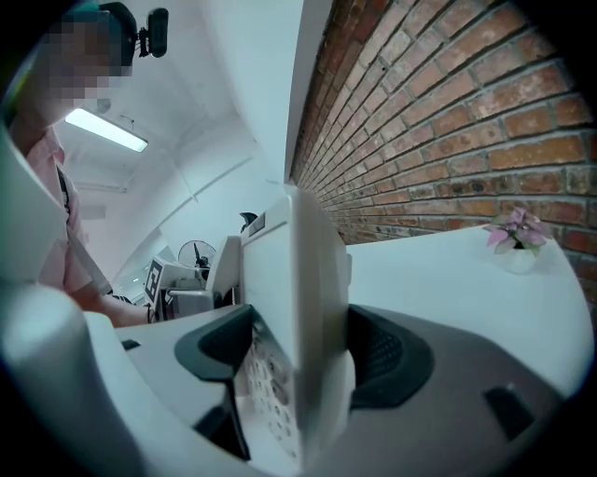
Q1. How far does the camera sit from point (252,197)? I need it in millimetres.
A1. about 2221 millimetres

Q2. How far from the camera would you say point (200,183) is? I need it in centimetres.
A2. about 209.0 centimetres

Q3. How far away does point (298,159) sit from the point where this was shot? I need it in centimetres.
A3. about 133.7 centimetres

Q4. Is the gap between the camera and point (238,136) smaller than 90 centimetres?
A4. no

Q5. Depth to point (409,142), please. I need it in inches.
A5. about 12.6 inches

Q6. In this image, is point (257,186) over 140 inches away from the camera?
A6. no

